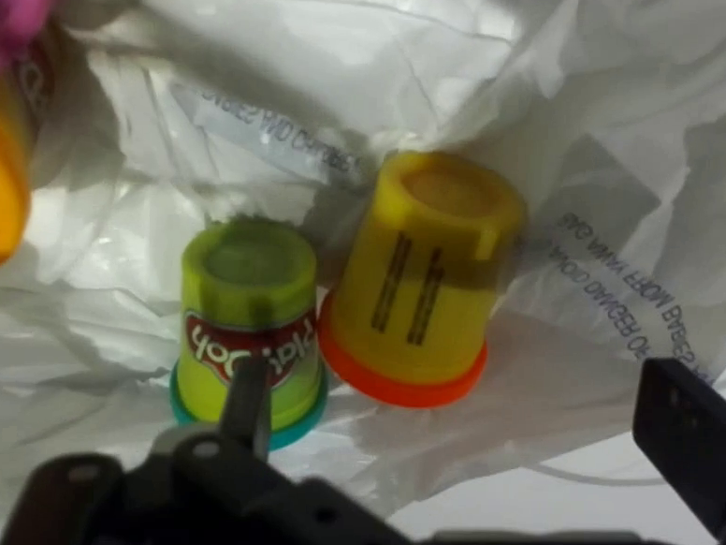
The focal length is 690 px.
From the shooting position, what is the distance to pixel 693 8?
0.133 meters

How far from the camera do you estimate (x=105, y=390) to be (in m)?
0.220

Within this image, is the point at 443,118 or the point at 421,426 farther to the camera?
the point at 421,426

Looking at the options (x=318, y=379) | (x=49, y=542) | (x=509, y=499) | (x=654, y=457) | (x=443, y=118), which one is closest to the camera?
(x=49, y=542)

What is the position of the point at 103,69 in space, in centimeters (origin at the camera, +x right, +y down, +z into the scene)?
(-6.2, -4.9, 16.2)

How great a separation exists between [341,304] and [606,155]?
0.249ft

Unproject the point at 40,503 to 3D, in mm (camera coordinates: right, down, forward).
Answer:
(-47, 33, 96)

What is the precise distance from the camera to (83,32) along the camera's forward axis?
0.508ft

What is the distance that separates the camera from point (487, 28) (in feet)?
0.527

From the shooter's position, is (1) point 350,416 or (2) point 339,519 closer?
(2) point 339,519

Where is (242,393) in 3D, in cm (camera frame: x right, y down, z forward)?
(-2.4, 2.4, 13.4)

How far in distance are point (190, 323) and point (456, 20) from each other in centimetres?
10.4

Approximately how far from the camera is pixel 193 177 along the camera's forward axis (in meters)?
0.187

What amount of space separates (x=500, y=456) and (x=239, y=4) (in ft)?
0.469

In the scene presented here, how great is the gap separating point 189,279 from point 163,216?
0.026 metres

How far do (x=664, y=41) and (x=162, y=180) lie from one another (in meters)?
0.127

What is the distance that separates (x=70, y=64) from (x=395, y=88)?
0.078 m

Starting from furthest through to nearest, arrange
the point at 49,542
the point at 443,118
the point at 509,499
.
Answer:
1. the point at 509,499
2. the point at 443,118
3. the point at 49,542

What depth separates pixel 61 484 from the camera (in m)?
0.100

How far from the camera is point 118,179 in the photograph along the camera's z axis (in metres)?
0.189

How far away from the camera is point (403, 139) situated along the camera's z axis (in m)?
0.178

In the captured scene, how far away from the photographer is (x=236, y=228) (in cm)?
19.4
